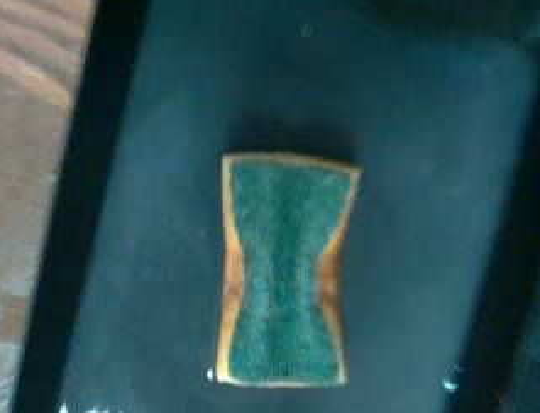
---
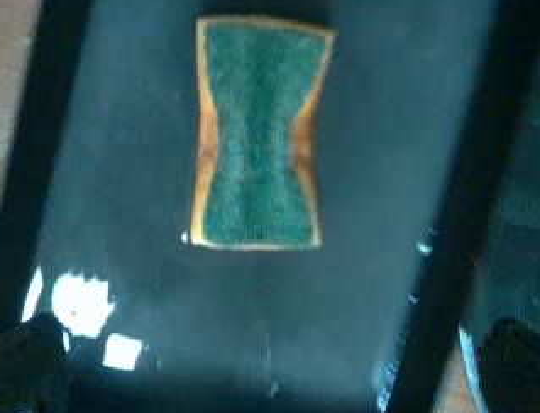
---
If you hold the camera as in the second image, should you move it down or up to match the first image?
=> up
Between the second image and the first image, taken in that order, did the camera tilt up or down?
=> up
